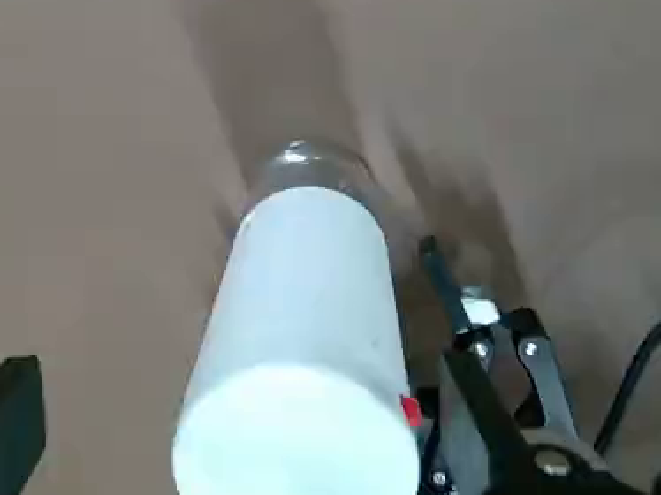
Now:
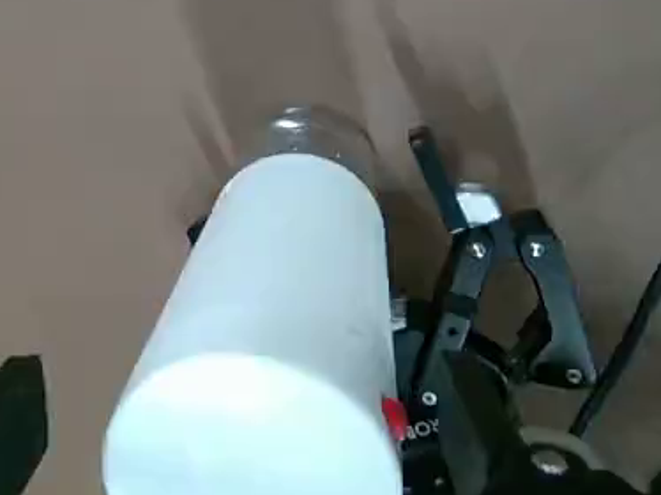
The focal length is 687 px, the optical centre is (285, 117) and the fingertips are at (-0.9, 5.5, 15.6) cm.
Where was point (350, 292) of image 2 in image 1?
[367, 310]
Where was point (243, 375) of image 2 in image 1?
[289, 380]
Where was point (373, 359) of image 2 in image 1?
[390, 365]
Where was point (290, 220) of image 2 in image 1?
[311, 248]
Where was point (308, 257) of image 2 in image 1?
[330, 280]
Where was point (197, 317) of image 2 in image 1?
[244, 335]
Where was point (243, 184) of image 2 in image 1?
[262, 214]
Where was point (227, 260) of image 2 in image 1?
[260, 283]
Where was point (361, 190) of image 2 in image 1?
[368, 218]
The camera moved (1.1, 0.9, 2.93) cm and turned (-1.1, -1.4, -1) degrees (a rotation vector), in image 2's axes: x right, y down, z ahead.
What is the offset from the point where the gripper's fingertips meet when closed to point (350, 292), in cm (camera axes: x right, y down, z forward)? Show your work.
In image 1: (367, 310)
Lens distortion: small
With the camera's turn undone = (367, 310) rotated by (1.1, 1.4, 1) degrees = (380, 298)
Disparity in x = 380 - 350 = 30 px
Pixels from centre = 380 - 285 = 95 px
Depth = (focal length * move right - pixels from centre * move ahead) / disparity = (687 * 1.1 - 95 * 2.93) / 30 = (755.7 - 278.35) / 30 = 477.35 / 30 = 15.9 cm
Right of the camera = (x - centre x) * depth / focal length = (350 - 285) * 15.9 / 687 = 1.5 cm
Down from the camera = (y - centre y) * depth / focal length = (292 - 117) * 15.9 / 687 = 4.1 cm
From the fingertips = (right, down, depth) - fingertips = (1.5, 4.1, 15.9) - (-0.9, 5.5, 15.6) = (2.4, -1.4, 0.3) cm
Would the fingertips close on that exact spot? maybe
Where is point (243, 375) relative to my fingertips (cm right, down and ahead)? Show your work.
In image 1: (289, 380)
Lens distortion: small
With the camera's turn undone = (289, 380) rotated by (1.1, 1.4, 1) degrees = (301, 365)
Disparity in x = 301 - 243 = 58 px
Pixels from centre = 301 - 285 = 16 px
Depth = (focal length * move right - pixels from centre * move ahead) / disparity = (687 * 1.1 - 16 * 2.93) / 58 = (755.7 - 46.88) / 58 = 708.82 / 58 = 12.2 cm
Right of the camera = (x - centre x) * depth / focal length = (243 - 285) * 12.2 / 687 = -0.7 cm
Down from the camera = (y - centre y) * depth / focal length = (375 - 117) * 12.2 / 687 = 4.6 cm
From the fingertips = (right, down, depth) - fingertips = (-0.7, 4.6, 12.2) - (-0.9, 5.5, 15.6) = (0.2, -0.9, -3.4) cm
Would the fingertips close on that exact spot? maybe
